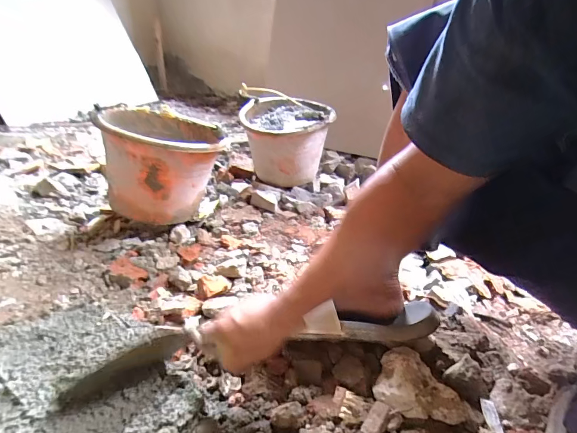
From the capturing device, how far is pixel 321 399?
17.85 inches

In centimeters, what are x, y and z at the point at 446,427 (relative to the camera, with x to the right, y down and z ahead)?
(20.2, 26.9, 42.8)

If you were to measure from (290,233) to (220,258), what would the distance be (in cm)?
18.8

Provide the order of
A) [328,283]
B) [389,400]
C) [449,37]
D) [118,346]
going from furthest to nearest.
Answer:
[118,346]
[389,400]
[328,283]
[449,37]

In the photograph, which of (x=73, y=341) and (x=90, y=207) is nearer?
(x=73, y=341)

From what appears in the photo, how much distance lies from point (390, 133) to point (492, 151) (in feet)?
0.75

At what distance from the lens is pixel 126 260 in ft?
2.19

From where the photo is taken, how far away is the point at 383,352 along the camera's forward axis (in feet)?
1.65

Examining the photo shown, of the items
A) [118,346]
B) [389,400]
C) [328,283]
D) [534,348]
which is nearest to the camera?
[328,283]

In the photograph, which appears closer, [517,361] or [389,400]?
[389,400]

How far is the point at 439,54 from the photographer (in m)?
0.25

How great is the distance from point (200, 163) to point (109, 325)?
33.5 cm

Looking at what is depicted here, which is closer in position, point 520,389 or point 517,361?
point 520,389

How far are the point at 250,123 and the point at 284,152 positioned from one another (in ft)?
0.44

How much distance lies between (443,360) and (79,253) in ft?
2.25

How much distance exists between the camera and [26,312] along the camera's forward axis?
0.56 metres

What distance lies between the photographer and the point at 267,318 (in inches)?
15.23

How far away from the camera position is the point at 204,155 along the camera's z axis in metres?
0.69

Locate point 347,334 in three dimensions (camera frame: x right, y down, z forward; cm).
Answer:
(8.3, 16.4, 47.4)

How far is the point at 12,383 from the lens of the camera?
433mm

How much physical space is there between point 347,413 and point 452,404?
0.434 ft

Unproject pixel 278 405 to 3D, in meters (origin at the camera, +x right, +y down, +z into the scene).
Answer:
(-0.013, 0.249, 0.452)

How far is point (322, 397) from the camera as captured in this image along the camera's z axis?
0.46 m
